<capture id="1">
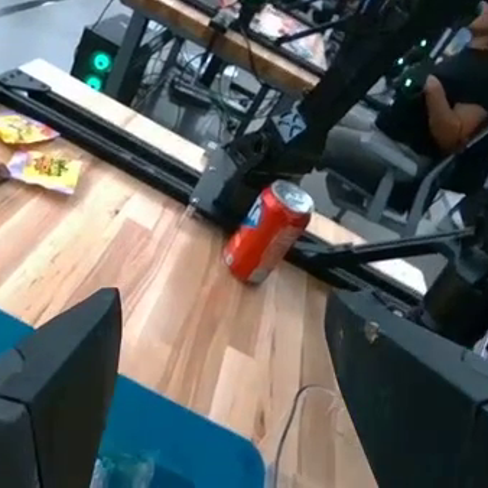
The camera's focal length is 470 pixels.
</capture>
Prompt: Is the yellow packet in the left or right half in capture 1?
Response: left

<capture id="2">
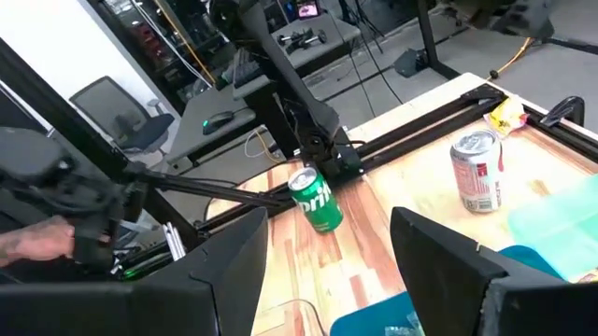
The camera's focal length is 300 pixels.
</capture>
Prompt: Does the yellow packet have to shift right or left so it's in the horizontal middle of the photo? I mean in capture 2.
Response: left

